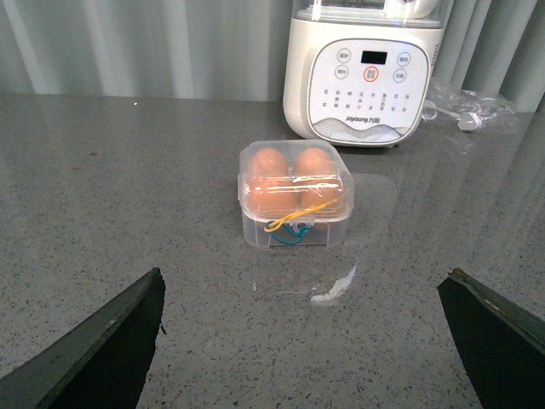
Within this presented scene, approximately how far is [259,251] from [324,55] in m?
0.27

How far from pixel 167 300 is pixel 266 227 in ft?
0.31

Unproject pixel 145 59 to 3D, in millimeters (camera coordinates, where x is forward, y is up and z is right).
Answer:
(666, 297, -251)

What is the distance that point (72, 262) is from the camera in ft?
0.91

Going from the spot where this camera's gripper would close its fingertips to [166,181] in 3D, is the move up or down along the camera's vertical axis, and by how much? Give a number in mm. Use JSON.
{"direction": "up", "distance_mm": 55}

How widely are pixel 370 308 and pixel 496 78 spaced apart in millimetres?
682

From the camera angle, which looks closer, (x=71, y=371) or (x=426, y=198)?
(x=71, y=371)

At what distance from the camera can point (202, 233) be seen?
1.046 feet

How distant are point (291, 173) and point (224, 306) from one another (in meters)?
0.13

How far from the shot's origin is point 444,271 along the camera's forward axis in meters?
0.29

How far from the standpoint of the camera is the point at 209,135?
53.6cm

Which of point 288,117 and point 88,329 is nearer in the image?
point 88,329

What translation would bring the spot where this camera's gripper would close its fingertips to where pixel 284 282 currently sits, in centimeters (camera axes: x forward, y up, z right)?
(16.7, -3.6, 0.1)

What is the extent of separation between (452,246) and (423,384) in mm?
159

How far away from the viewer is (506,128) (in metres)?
0.60

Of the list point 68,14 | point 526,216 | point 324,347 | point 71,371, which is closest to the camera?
point 71,371

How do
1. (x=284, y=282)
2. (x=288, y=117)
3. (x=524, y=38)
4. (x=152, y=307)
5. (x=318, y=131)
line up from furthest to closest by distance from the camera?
(x=524, y=38), (x=288, y=117), (x=318, y=131), (x=284, y=282), (x=152, y=307)

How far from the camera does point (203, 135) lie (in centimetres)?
53.5

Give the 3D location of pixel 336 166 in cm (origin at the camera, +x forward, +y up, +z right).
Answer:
(29.6, 3.7, 5.6)

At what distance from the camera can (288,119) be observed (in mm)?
509

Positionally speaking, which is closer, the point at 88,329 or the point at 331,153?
the point at 88,329

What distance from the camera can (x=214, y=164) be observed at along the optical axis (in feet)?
1.46

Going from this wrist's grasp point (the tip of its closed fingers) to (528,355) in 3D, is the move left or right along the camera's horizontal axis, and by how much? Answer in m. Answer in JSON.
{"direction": "right", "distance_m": 0.045}

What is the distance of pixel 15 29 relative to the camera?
62.6cm

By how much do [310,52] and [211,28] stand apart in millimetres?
305

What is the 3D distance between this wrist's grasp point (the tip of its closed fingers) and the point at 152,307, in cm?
4.3

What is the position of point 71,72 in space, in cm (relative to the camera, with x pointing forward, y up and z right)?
(67.4, 27.5, -40.2)
